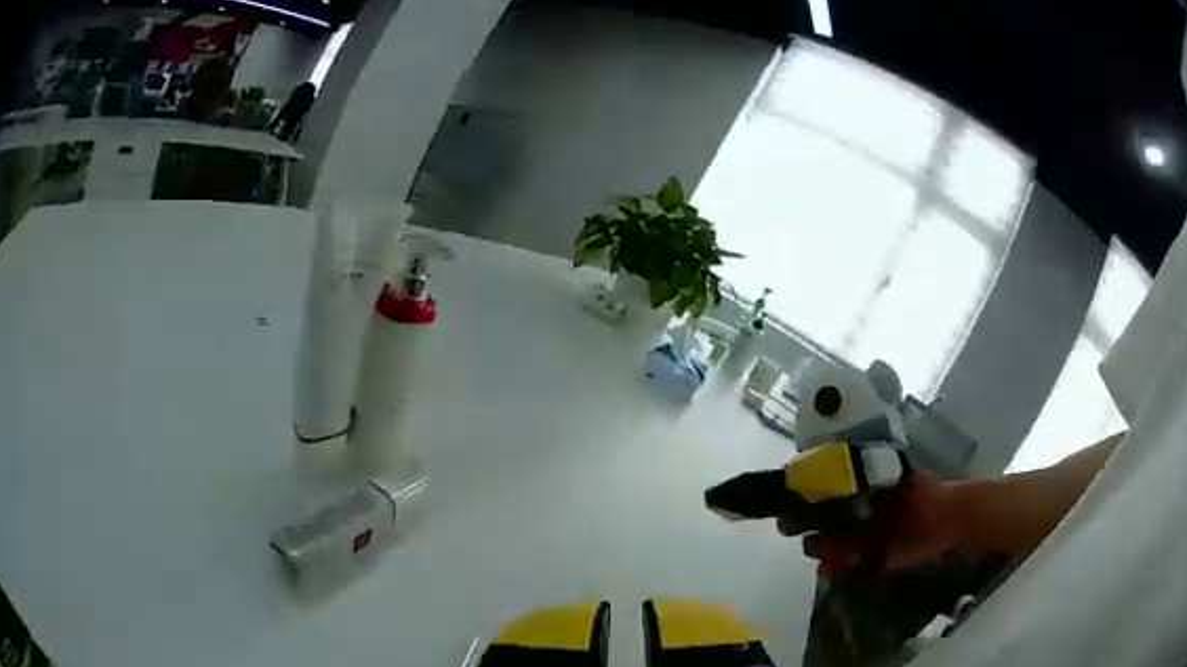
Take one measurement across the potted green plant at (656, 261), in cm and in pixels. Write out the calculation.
Actual span ≈ 33.5 cm
Edge pixels: (617, 210), (698, 315)
Span in the image = √((698 - 617)² + (315 - 210)²) = 133 px
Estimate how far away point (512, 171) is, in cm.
277.2
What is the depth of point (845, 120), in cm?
195.3
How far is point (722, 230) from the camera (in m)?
2.35
